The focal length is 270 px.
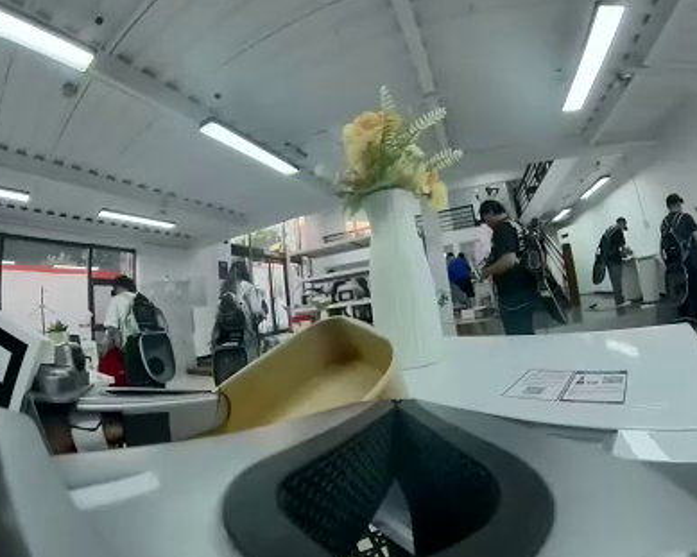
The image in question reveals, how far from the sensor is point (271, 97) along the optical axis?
2.19m

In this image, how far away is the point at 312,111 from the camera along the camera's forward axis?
2443 mm

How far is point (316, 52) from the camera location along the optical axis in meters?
1.74

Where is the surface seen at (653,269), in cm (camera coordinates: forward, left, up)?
(248.1, -445.6, 12.5)

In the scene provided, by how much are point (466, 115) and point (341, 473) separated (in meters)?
3.29

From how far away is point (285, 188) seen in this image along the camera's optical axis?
4057mm

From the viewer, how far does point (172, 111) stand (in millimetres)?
2015

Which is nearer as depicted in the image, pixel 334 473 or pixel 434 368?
pixel 334 473

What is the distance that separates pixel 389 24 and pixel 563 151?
2.92 m

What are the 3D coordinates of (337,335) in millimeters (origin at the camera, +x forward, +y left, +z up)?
(219, 9, -46)

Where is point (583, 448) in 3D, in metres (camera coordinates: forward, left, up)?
(0.053, -0.065, -0.051)

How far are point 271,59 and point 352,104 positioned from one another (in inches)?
34.55

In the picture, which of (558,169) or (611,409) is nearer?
(611,409)

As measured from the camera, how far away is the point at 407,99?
2284 millimetres

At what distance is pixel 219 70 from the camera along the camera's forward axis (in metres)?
1.80

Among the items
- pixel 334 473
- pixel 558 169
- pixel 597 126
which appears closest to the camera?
pixel 334 473

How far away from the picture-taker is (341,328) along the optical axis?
214 mm

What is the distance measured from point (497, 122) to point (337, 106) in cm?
183.6

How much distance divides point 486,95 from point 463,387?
3.01m

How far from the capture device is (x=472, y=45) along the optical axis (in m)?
1.60

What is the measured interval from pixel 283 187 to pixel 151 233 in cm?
289.7

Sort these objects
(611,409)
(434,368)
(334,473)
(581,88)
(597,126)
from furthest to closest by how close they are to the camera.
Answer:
1. (597,126)
2. (581,88)
3. (434,368)
4. (611,409)
5. (334,473)

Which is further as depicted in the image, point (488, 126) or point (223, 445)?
point (488, 126)
